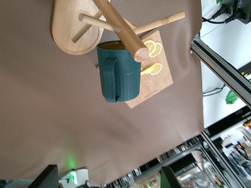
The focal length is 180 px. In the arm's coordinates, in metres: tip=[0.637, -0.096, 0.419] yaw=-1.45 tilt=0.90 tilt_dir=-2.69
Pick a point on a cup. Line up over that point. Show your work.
Cup: pixel (118, 74)
Where the gripper would land: (45, 3)
Offset right in the image ≈ 0.073 m
Offset up in the image ≈ -0.027 m
Image right, in the arm's axes = (cos(yaw), sin(yaw)) = (cos(-1.45), sin(-1.45)) = (0.121, -0.993)
Image up, in the arm's axes = (-sin(yaw), cos(yaw)) = (0.993, 0.121)
Move = offset right × image right + offset up × image up = 0.073 × (0.121, -0.993) + (-0.027) × (0.993, 0.121) = (-0.018, -0.076) m
Goal = tip + move = (0.637, -0.096) + (-0.018, -0.076) = (0.619, -0.172) m
Distance to move = √((-0.018)² + (-0.076)²) = 0.078 m
Lined up before the move (within 0.02 m)? 0.078 ≥ 0.02, so no
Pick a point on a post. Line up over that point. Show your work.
Post: pixel (118, 29)
Where the gripper would land: (45, 3)
Offset right in the image ≈ 0.088 m
Offset up in the image ≈ 0.032 m (measured in the arm's xy plane; from this camera angle, the point appears below the landing spot)
Image right, in the arm's axes = (cos(yaw), sin(yaw)) = (cos(-1.45), sin(-1.45)) = (0.121, -0.993)
Image up, in the arm's axes = (-sin(yaw), cos(yaw)) = (0.993, 0.121)
Move = offset right × image right + offset up × image up = 0.088 × (0.121, -0.993) + 0.032 × (0.993, 0.121) = (0.042, -0.084) m
Goal = tip + move = (0.637, -0.096) + (0.042, -0.084) = (0.679, -0.180) m
Distance to move = √(0.042² + (-0.084)²) = 0.094 m
Lined up before the move (within 0.02 m)? 0.094 ≥ 0.02, so no
